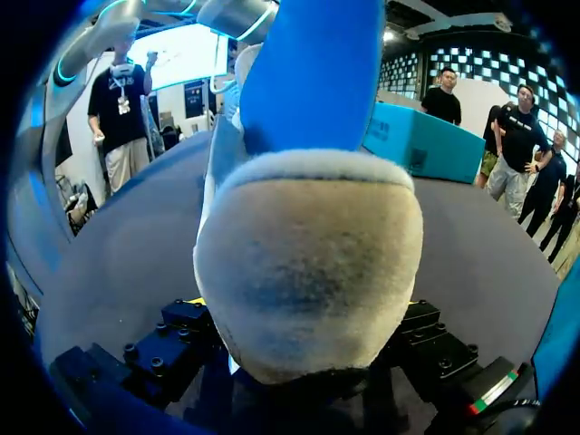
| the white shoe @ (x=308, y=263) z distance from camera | 0.046 m. |
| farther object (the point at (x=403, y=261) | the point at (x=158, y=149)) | The point at (x=158, y=149). |
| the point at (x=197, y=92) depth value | 3.376 m. |
